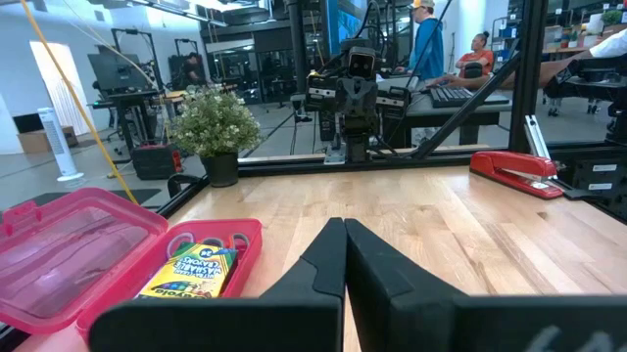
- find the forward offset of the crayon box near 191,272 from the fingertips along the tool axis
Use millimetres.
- 194 mm.
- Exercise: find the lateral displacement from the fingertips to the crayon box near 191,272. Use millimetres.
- Left by 148 mm.
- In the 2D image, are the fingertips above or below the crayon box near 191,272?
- Above.
